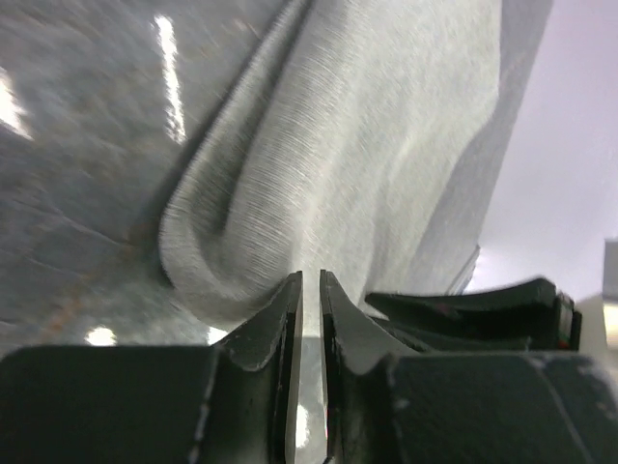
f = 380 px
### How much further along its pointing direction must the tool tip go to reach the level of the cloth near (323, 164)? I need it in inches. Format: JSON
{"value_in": 1.7}

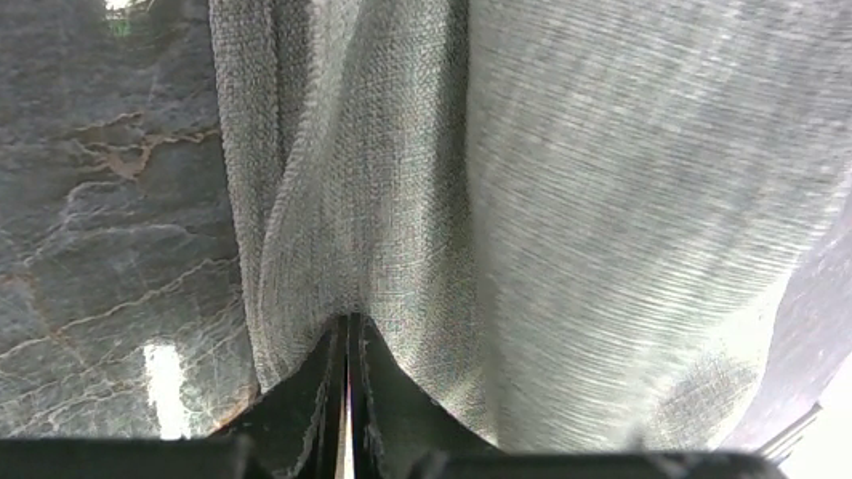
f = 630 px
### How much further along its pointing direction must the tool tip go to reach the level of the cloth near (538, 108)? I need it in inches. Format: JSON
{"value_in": 0.5}

